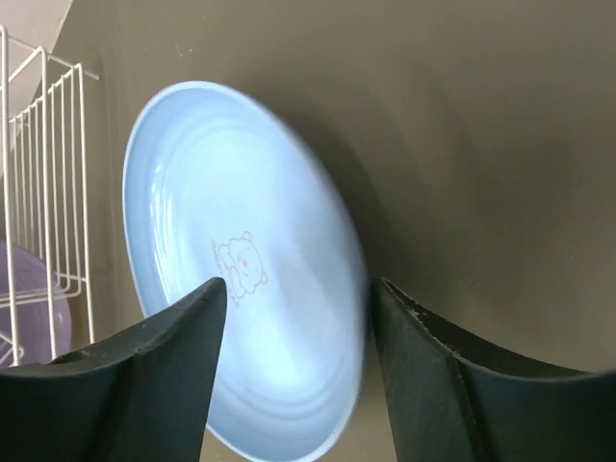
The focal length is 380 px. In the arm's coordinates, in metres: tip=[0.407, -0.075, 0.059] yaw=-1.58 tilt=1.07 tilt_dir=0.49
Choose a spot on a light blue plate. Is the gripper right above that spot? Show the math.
Light blue plate: at (229, 199)
Spot straight below the gripper: (336, 279)
Gap right in the image ≈ -0.070 m
Gap up in the image ≈ 0.039 m
Image right, in the arm's axes = (cos(yaw), sin(yaw)) = (cos(-1.58), sin(-1.58)) = (-0.009, -1.000)
Image up, in the arm's axes = (-sin(yaw), cos(yaw)) = (1.000, -0.009)
Move = gap right × image right + gap up × image up = -0.070 × (-0.009, -1.000) + 0.039 × (1.000, -0.009) = (0.040, 0.070) m
Target = tip + move = (0.407, -0.075) + (0.040, 0.070) = (0.447, -0.005) m
Distance to move = √(0.040² + 0.070²) = 0.081 m
Lined up (within 0.02 m)? 0.081 ≥ 0.02, so no
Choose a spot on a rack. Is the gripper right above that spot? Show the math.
Rack: at (43, 137)
Spot straight below the gripper: (336, 279)
Gap right in the image ≈ -0.419 m
Gap up in the image ≈ 0.132 m
Image right, in the arm's axes = (cos(yaw), sin(yaw)) = (cos(-1.58), sin(-1.58)) = (-0.009, -1.000)
Image up, in the arm's axes = (-sin(yaw), cos(yaw)) = (1.000, -0.009)
Move = gap right × image right + gap up × image up = -0.419 × (-0.009, -1.000) + 0.132 × (1.000, -0.009) = (0.136, 0.418) m
Target = tip + move = (0.407, -0.075) + (0.136, 0.418) = (0.543, 0.343) m
Distance to move = √(0.136² + 0.418²) = 0.440 m
Lined up (within 0.02 m)? 0.440 ≥ 0.02, so no
